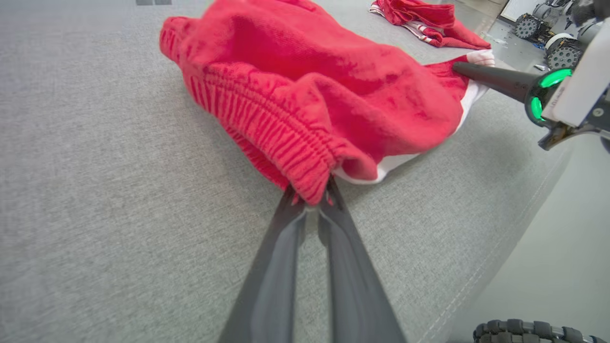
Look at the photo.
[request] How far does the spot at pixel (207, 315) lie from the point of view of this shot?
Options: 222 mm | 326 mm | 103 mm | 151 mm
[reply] 103 mm
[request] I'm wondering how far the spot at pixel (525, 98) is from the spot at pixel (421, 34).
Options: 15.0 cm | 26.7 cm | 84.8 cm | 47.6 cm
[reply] 26.7 cm
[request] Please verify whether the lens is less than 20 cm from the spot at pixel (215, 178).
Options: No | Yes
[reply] Yes
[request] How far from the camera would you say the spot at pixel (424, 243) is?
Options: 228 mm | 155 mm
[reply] 155 mm
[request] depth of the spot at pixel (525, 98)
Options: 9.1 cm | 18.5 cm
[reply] 18.5 cm
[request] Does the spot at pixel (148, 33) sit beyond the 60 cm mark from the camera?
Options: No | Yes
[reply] No
